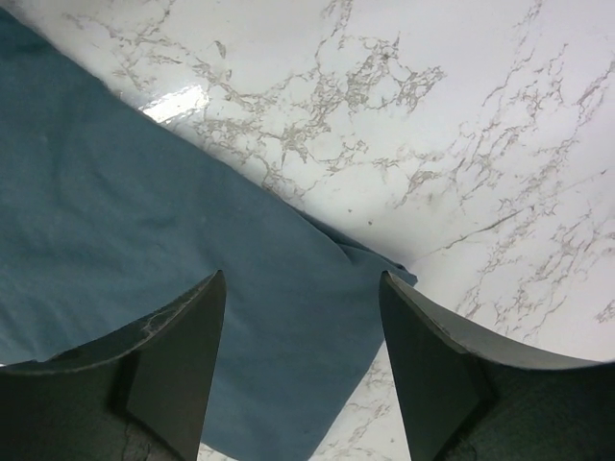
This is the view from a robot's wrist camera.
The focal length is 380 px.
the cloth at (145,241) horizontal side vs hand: left
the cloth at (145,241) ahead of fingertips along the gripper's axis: 11.1 centimetres
